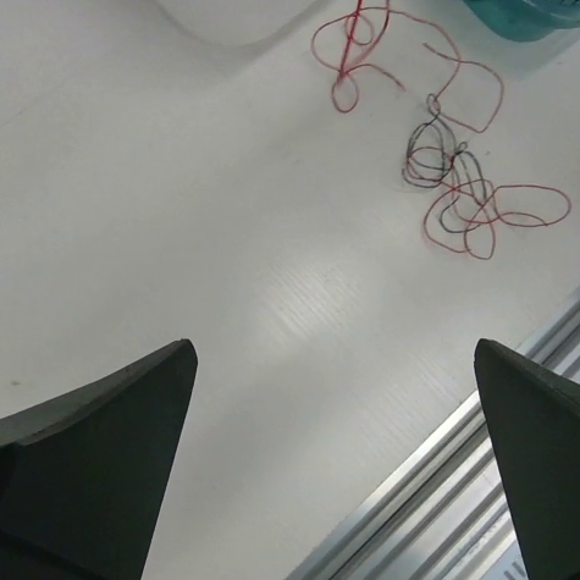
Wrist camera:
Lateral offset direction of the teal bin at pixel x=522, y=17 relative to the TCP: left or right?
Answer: right
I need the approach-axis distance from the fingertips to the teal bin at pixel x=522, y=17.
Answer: about 14.6 inches
